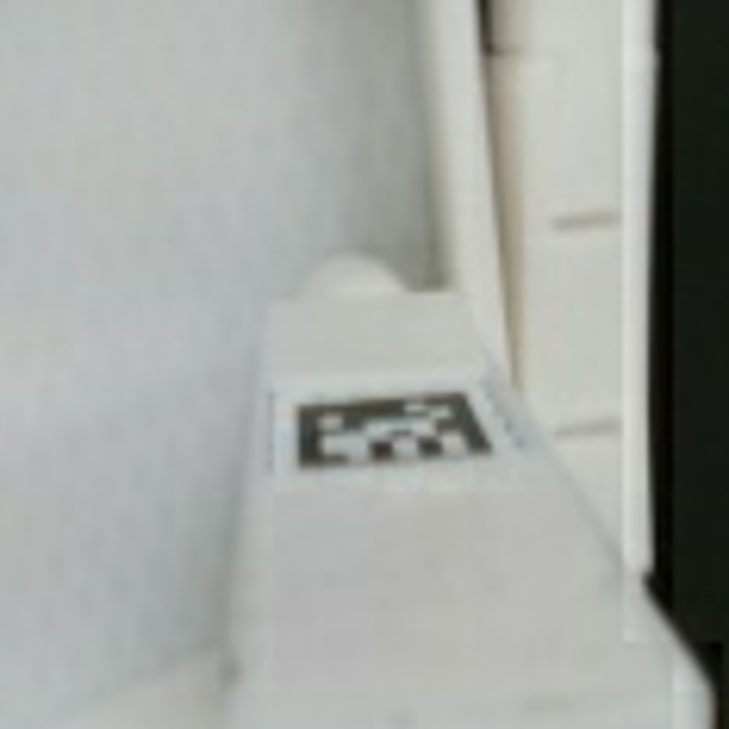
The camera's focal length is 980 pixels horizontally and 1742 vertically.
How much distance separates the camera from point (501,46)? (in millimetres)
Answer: 167
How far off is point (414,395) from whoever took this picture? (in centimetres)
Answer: 11.1
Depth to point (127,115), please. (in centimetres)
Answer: 18.0
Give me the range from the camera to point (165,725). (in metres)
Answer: 0.176
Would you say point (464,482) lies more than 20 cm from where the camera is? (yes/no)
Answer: No
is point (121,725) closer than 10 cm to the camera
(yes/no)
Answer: No
